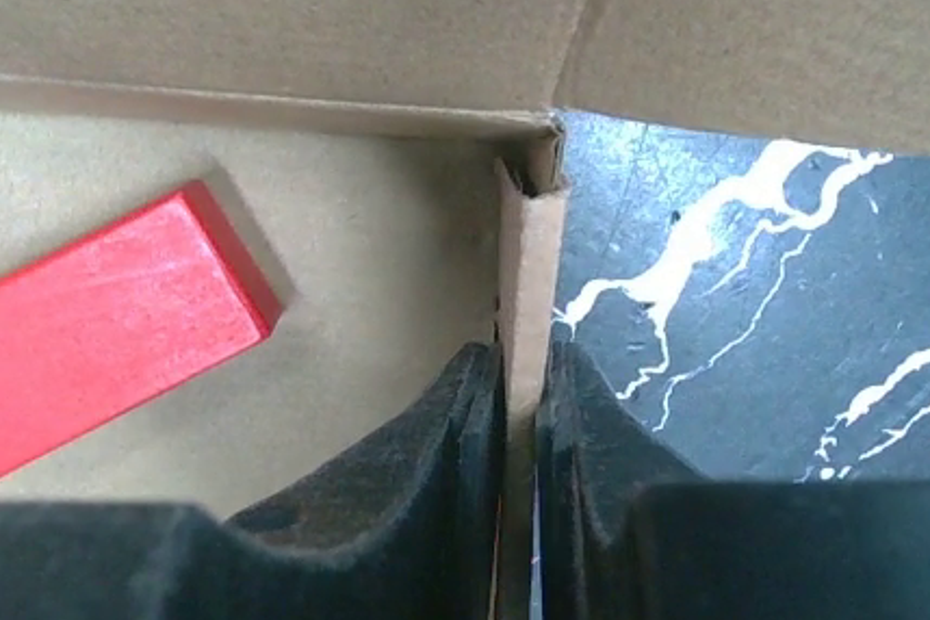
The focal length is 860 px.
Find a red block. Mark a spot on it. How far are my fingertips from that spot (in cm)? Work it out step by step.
Where the fingertips would meet: at (518, 355), depth ≈ 14.9 cm
Red block: at (31, 360), depth ≈ 13.6 cm
Forward = object depth − fingertip depth = 13.6 − 14.9 = -1.3 cm
Right of the fingertips ≈ -7.8 cm
Down from the fingertips ≈ 0.0 cm
Total distance = √(forward² + right² + down²) = √((-1.3)² + (-7.8)² + 0.0²) = 7.9 cm
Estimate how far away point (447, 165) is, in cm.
15.9
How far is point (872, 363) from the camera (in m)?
0.177
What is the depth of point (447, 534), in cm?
9.9
